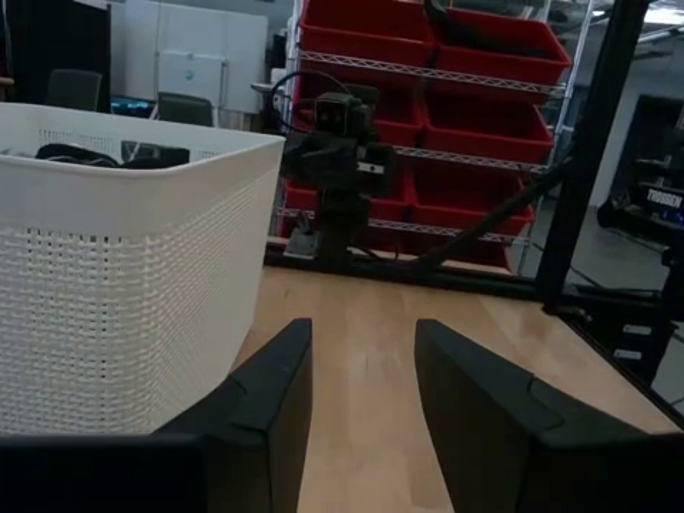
**I want to know how far the surface at (432, 166) is from the camera. Answer in millimeters. Roughly is fine.**
2027 millimetres

**Need the camera-distance difference: the surface at (456, 83) minus the surface at (412, 299). Answer in millimeters. Roughly is fine.**
1248 millimetres

**Going by depth from the camera, is the surface at (42, 421) the nearer one relative to the surface at (620, 412)?**
yes

**Taking depth into account, what's the distance between the surface at (456, 83) and the surface at (620, 412), in millimeters? Roughly is fine.**
1739 millimetres

**Length of the straight line joining the surface at (432, 166) and the surface at (42, 421), in millimeters? Roughly is fine.**
1952 millimetres

**Find the difference in distance from the camera, the surface at (138, 96) versus the surface at (453, 327). Answer in millimeters. Roughly is fine.**
2866 millimetres

